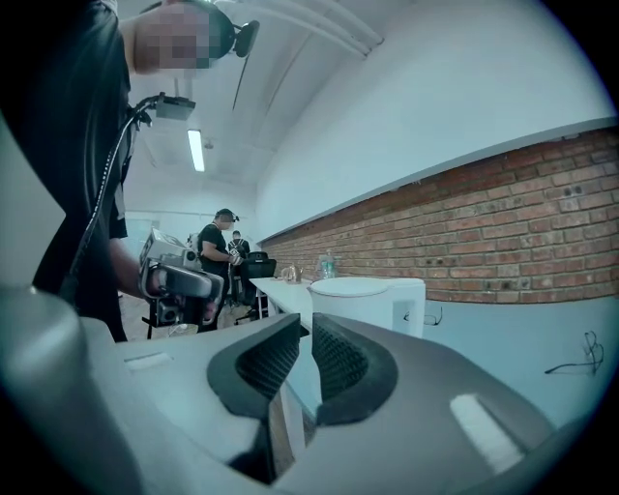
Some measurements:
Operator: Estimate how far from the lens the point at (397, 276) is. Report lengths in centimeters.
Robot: The point at (397, 276) sits about 80.9cm away.
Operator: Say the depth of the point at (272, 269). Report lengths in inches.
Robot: Estimated at 78.6in.
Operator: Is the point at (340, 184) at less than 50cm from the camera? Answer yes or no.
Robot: No.
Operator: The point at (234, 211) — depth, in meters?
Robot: 3.557m, roughly.
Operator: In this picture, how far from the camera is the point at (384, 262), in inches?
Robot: That's 35.1in.
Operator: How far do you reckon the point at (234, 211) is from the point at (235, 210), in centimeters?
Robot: approx 3.7cm
